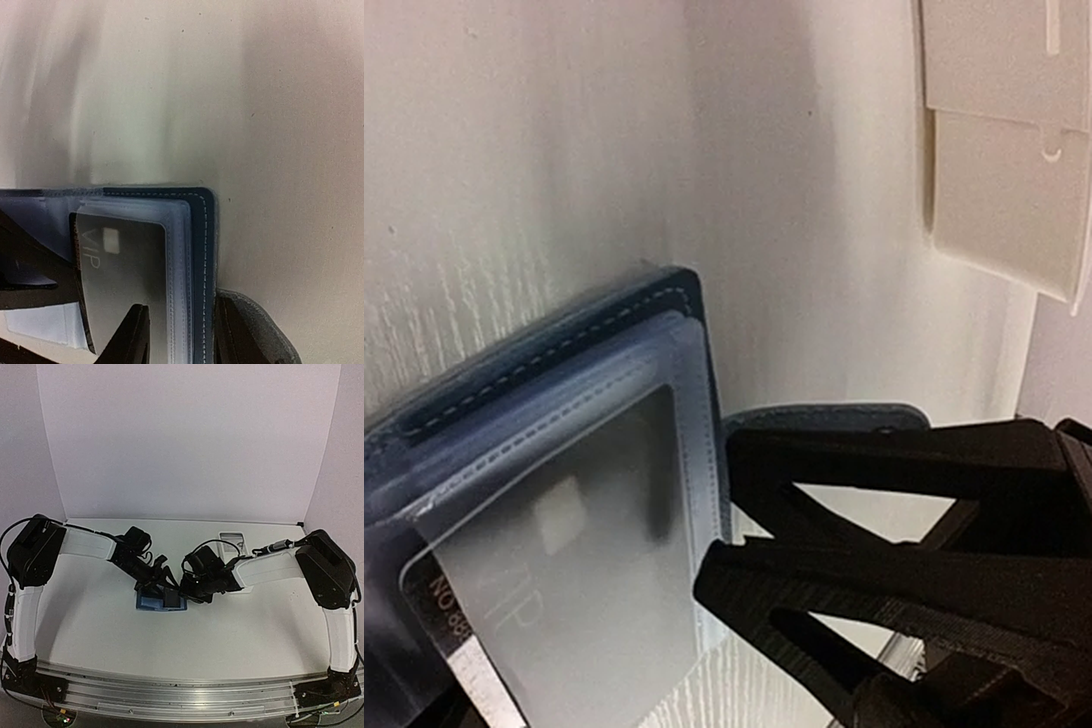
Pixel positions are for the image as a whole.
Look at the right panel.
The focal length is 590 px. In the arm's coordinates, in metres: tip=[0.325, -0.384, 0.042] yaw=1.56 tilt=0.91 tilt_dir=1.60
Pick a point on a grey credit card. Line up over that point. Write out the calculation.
Grey credit card: pixel (578, 593)
Spot straight below the gripper: (582, 655)
Offset right in the image ~ 0.002 m
Offset up in the image ~ 0.016 m
Image right, in the arm's axes = (cos(yaw), sin(yaw)) = (cos(1.56), sin(1.56)) = (0.011, 1.000)
Image up, in the arm's axes = (-sin(yaw), cos(yaw)) = (-1.000, 0.011)
Move = offset right * image right + offset up * image up = 0.002 * (0.011, 1.000) + 0.016 * (-1.000, 0.011) = (-0.016, 0.002) m
Target = tip + move = (0.325, -0.384) + (-0.016, 0.002) = (0.309, -0.382) m
Length of the move = sqrt((-0.016)**2 + 0.002**2) = 0.016 m
Lined up already (within 0.02 m)? 0.016 < 0.02, so yes
